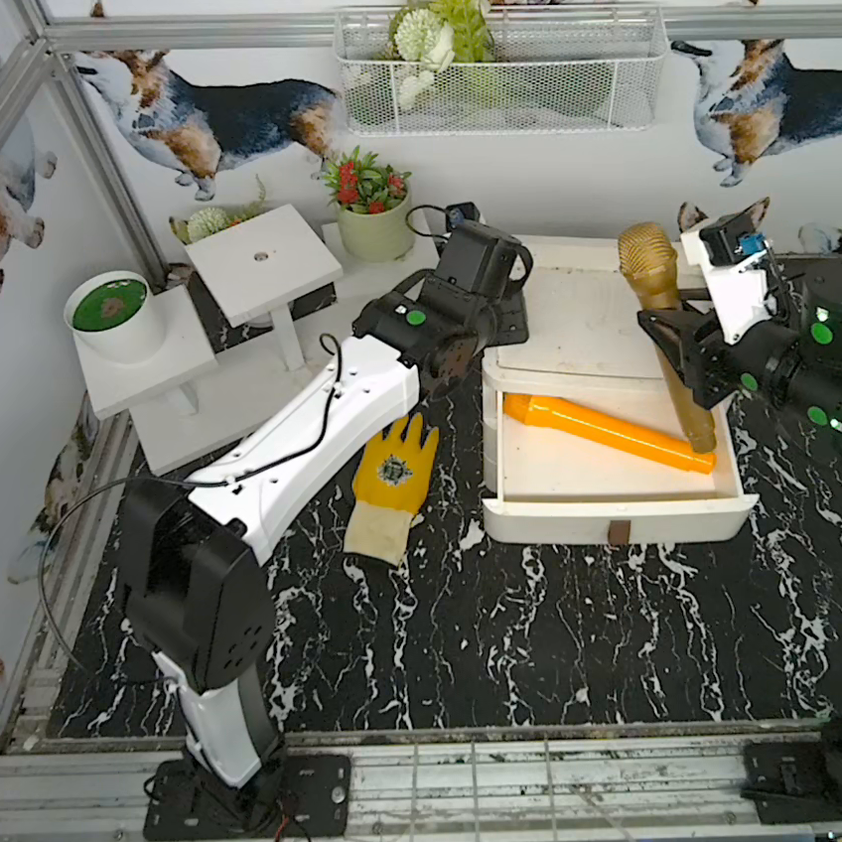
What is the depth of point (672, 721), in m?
0.803
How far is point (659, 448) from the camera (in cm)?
79.3
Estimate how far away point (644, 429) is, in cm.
82.3
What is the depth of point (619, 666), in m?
0.839
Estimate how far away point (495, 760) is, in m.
0.785
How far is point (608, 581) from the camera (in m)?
0.901
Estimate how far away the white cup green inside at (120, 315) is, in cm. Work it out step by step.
Edges: (89, 346), (151, 284)
Physical size ≈ 9.7 cm
Size in the image = √((151 − 89)² + (346 − 284)²) = 88 px
Focal length ≈ 740 px
Depth = focal length × physical size / size in the image = 740 × 9.7 / 88 = 81.6 cm
